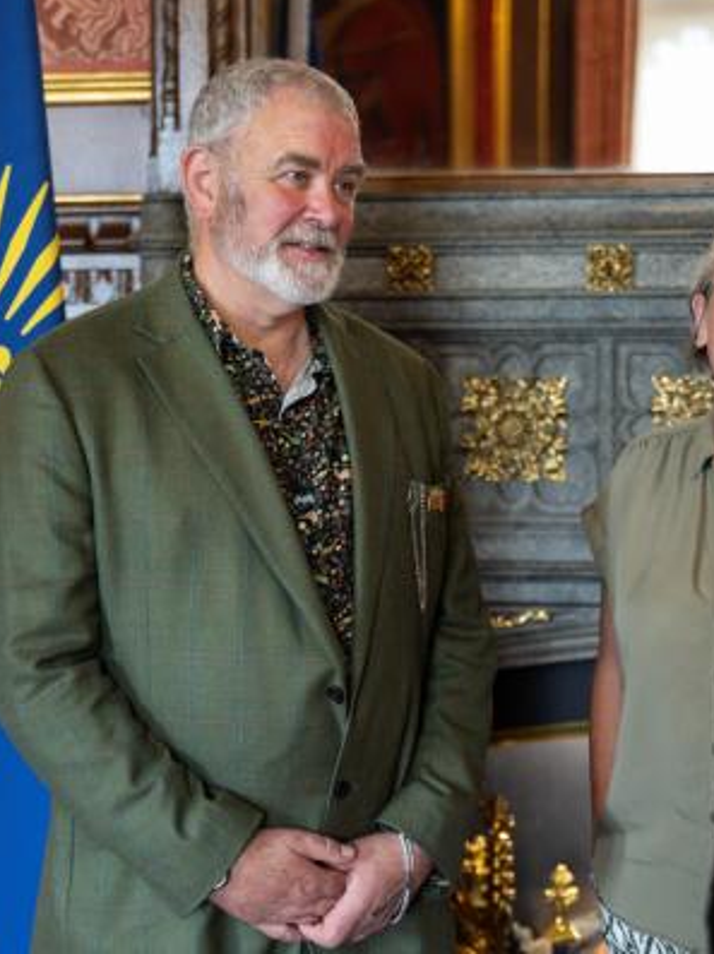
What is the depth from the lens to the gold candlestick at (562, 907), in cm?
288.3
